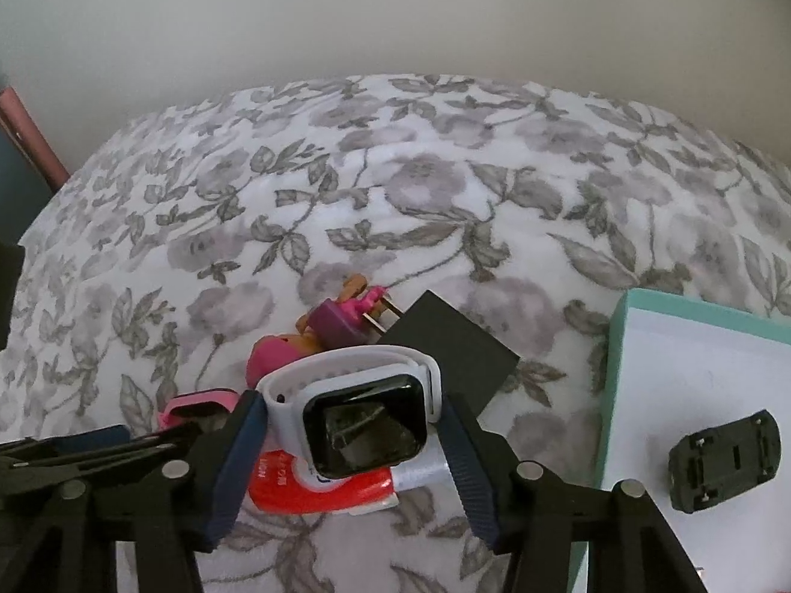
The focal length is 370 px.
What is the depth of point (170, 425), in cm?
17.5
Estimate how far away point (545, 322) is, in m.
0.17
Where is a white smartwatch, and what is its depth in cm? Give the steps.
Location: (353, 409)
Endpoints: (272, 430), (441, 388)
Span in pixels = √((441 − 272)² + (430 − 388)²) = 174 px
True span ≈ 5.1 cm
Depth = focal length × true span ÷ span in pixels = 370 × 5.1 ÷ 174 = 10.8 cm
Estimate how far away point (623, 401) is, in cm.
13.0
